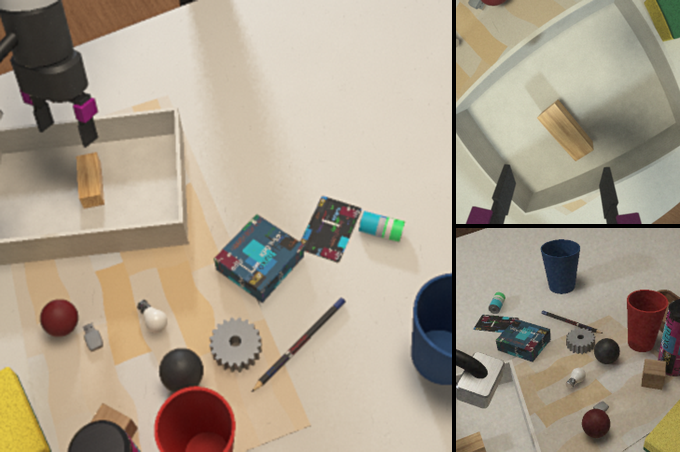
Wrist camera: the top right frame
**Estimate the distance from the camera to the block at [566, 130].
A. 18 centimeters B. 8 centimeters C. 40 centimeters D. 89 centimeters**
A

**Camera-to-USB stick at [477, 4] range?
A. 16 centimeters B. 5 centimeters C. 9 centimeters**
A

**Next, the distance between the USB stick at [477, 4] and the tray at [595, 87].
A. 20 centimeters B. 6 centimeters C. 11 centimeters**
A

**distance from camera to the tray at [595, 87]?
A. 19 centimeters B. 34 centimeters**
A

**8 centimeters: is pixel [482, 73] farther than that from the camera?
A. Yes B. No**
A

**Can you tell if pixel [521, 98] is closer to the camera than pixel [537, 20]?
A. Yes B. No**
B

**Verify: pixel [601, 26] has smaller depth from the camera than pixel [496, 144].
A. Yes B. No**
A

**How far away from the viewer does pixel [489, 83] sit?
A. 19 centimeters B. 38 centimeters**
A

